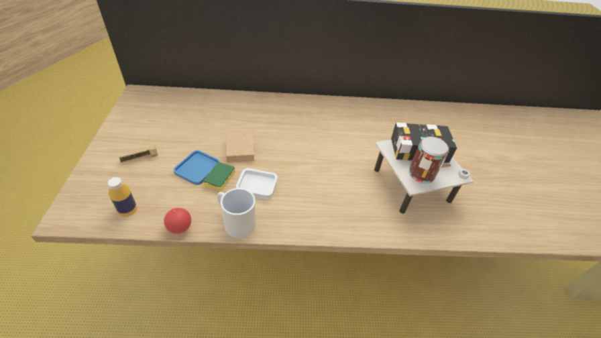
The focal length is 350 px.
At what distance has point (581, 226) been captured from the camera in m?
1.012

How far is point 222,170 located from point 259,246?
10.61 inches

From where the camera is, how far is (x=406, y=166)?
3.238ft

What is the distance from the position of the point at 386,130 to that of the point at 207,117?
0.654m

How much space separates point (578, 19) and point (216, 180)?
1.327m

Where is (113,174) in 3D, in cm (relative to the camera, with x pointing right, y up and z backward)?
(-56.0, -1.5, -103.9)

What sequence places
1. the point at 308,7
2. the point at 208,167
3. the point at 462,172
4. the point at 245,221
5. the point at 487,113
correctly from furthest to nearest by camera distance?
the point at 487,113
the point at 308,7
the point at 208,167
the point at 462,172
the point at 245,221

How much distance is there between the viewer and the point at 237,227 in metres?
0.875

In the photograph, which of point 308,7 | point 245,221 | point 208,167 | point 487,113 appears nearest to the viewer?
point 245,221

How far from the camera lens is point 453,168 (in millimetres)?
993

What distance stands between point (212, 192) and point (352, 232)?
0.418 meters

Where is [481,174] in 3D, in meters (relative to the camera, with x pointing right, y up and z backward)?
(0.594, -0.017, -1.139)

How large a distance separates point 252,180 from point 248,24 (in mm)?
554

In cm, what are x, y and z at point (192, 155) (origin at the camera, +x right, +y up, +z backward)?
(-34.4, 4.4, -110.6)

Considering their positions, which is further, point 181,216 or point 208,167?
point 208,167

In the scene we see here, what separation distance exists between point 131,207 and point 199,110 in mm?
481

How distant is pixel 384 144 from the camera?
1048 millimetres

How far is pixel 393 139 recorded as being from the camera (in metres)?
1.041

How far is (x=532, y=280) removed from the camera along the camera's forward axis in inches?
72.26

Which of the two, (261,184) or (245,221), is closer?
(245,221)

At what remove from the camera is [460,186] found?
38.83 inches

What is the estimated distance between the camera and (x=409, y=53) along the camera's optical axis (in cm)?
127.7

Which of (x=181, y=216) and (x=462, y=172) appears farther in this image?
(x=462, y=172)
